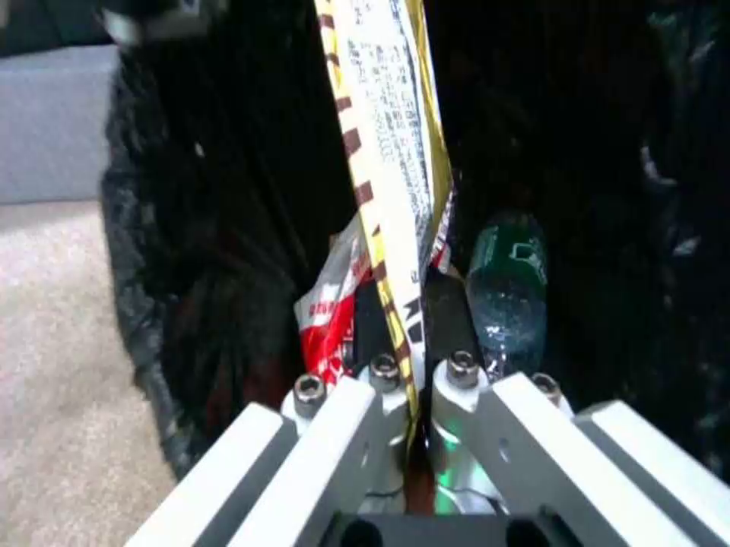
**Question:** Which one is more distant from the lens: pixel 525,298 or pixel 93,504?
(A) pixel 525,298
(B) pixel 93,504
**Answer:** B

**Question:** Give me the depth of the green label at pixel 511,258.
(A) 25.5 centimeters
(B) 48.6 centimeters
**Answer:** A

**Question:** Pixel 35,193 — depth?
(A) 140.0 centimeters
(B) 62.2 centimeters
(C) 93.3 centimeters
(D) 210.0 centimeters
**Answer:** B

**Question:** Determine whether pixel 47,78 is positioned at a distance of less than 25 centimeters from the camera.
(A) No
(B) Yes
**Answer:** A

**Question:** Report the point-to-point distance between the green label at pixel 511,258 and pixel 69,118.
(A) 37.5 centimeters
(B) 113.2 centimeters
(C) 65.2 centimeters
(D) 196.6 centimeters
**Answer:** C

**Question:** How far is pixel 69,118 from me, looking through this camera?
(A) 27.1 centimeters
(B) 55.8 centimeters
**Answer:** B

